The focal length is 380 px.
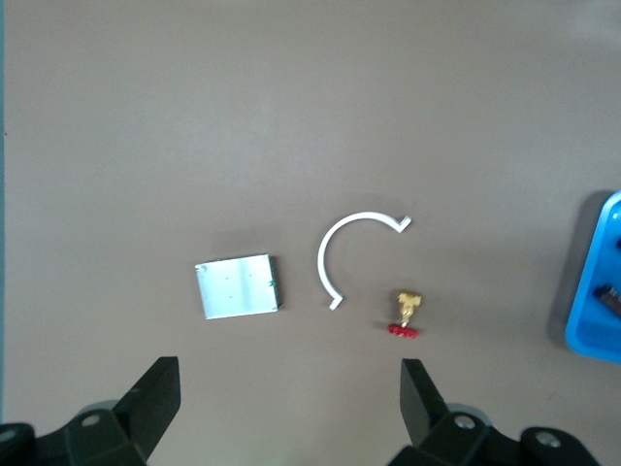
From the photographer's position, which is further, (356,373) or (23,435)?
(356,373)

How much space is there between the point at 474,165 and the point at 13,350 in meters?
0.950

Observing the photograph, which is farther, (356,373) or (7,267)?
(7,267)

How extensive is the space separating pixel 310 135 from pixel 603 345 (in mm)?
586

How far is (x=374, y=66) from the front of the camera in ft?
1.983

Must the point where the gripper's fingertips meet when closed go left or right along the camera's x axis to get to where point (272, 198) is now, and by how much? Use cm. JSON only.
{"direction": "left", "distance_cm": 6.1}

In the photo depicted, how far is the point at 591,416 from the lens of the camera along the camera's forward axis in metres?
0.626

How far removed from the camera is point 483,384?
644mm

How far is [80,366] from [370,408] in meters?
0.574

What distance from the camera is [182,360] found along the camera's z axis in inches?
28.06

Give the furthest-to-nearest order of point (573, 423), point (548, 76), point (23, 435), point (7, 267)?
point (7, 267), point (573, 423), point (548, 76), point (23, 435)

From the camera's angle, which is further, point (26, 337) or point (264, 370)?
point (26, 337)

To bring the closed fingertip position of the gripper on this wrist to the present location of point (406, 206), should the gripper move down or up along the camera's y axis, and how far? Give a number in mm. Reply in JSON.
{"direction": "up", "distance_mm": 113}

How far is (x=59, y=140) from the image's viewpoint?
2.265 ft

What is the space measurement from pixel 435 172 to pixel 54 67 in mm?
699

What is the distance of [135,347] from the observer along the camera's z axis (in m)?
0.722

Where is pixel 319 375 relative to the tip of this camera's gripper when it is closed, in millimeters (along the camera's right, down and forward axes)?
(21, 188, 516)

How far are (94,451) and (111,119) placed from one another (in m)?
0.709

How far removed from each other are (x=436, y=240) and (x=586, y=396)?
0.363 metres

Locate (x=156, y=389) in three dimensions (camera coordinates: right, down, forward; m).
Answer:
(-0.055, 0.053, 0.130)

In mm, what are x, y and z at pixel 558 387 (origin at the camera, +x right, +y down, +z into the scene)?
(412, 254, 628)

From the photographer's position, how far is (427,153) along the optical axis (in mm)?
610

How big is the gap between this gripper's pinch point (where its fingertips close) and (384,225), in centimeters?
49.4

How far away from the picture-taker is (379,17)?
59.4 cm

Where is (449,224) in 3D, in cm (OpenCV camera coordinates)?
(22.5, -2.0, 61.9)

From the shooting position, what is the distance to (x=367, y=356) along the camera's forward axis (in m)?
0.665

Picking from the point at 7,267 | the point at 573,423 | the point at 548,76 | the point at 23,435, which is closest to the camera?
the point at 23,435
